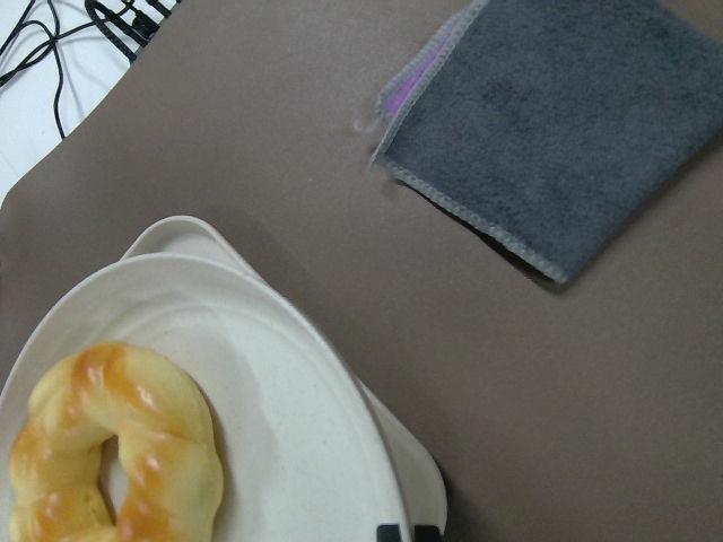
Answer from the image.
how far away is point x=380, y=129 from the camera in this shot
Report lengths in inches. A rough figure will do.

It's about 11 in away.

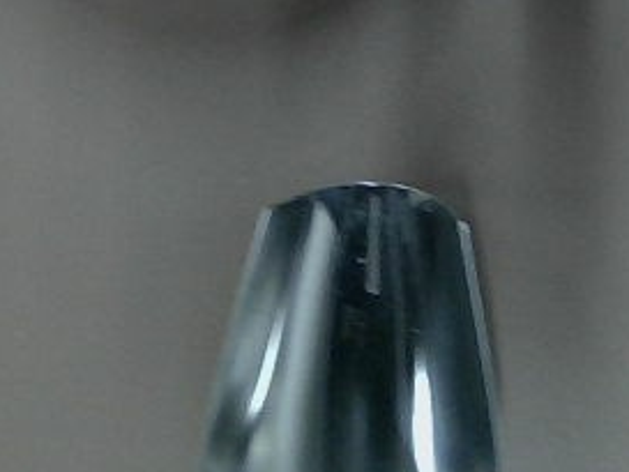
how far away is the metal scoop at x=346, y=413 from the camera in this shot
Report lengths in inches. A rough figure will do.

It's about 14 in away.

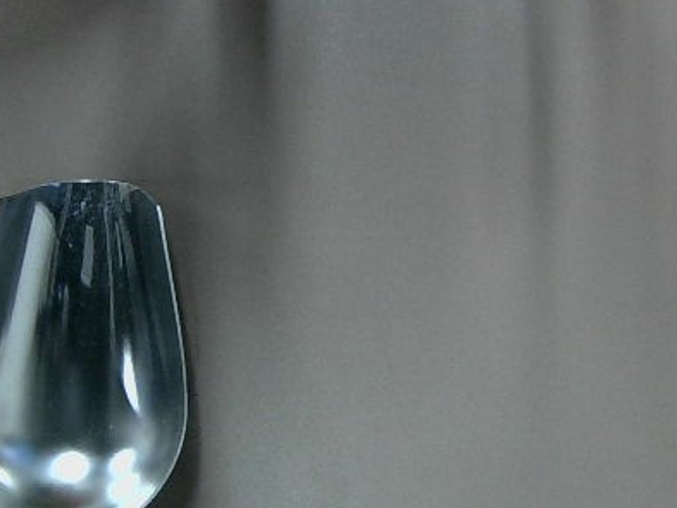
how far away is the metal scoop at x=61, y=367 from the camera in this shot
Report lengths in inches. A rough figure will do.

It's about 13 in away.

